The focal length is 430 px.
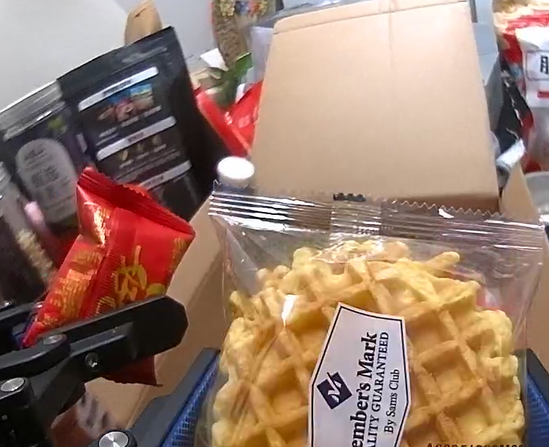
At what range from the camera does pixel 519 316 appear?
104 millimetres

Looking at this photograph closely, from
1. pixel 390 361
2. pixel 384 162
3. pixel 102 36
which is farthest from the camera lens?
pixel 102 36

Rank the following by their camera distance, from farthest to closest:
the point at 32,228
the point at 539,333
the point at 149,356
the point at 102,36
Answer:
the point at 102,36
the point at 32,228
the point at 539,333
the point at 149,356

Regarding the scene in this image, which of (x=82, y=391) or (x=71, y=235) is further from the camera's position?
(x=71, y=235)

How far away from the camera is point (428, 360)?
89mm

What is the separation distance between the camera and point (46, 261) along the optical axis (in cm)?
31.4

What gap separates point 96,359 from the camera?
0.376 ft

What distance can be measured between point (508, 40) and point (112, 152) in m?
0.425

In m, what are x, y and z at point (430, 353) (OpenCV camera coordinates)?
(0.035, 0.030, 0.090)

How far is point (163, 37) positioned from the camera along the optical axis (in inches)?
15.49

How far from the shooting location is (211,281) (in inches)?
13.79

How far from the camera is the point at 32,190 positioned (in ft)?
1.007

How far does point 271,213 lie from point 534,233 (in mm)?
85

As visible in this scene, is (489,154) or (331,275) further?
(489,154)

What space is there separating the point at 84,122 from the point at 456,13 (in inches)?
15.65

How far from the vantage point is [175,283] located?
1.053ft

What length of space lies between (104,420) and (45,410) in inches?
10.58

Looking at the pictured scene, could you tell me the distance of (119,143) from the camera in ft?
1.346

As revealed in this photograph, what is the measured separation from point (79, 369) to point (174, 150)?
1.099 ft

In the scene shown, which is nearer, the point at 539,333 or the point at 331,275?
the point at 331,275

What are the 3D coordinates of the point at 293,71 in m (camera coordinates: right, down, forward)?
(0.015, -0.164, 0.442)

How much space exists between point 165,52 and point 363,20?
21.6 centimetres

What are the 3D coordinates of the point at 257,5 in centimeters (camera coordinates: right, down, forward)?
(-4.7, -39.3, 70.6)
